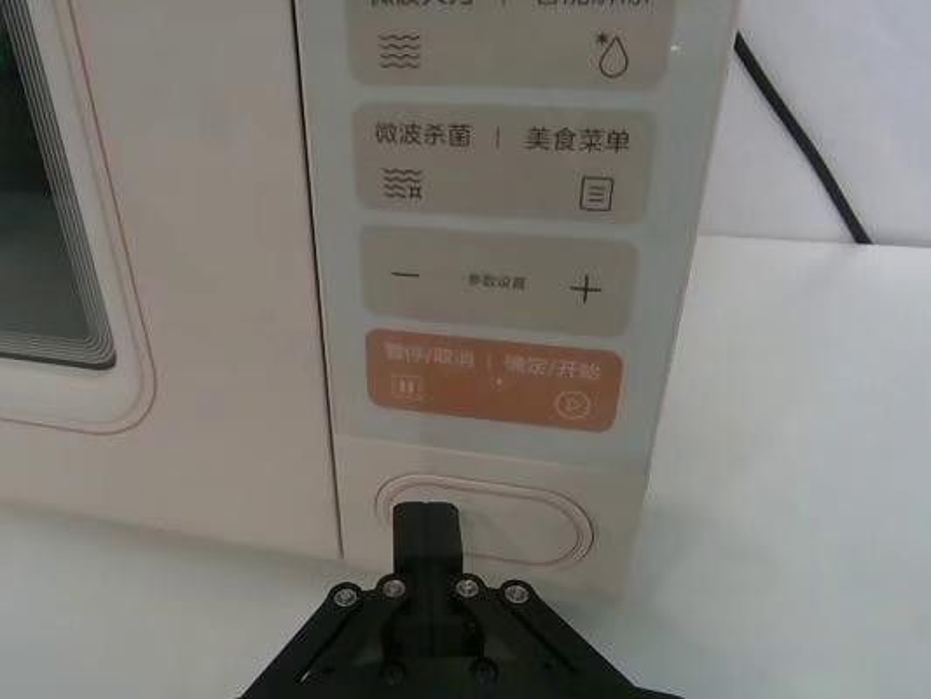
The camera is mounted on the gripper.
Operator: What's the range from the camera to the button, in centimeters? Answer in a sentence.
Robot: The photo places the button at a depth of 17.7 cm.
Operator: Before I go further, how long is the orange key, in centimeters? Answer in a sentence.
Robot: End to end, the orange key spans about 5.7 cm.
Operator: How far away does the orange key sit from the point where this was shot, in centimeters? Answer in a sentence.
Robot: From the lens, the orange key is about 15.8 cm away.
Operator: How far off is the orange key @ (495, 381) from the button @ (531, 521), in centimeters? Answer in a sentence.
Robot: As the crow flies, the button to the orange key is 4.5 cm.
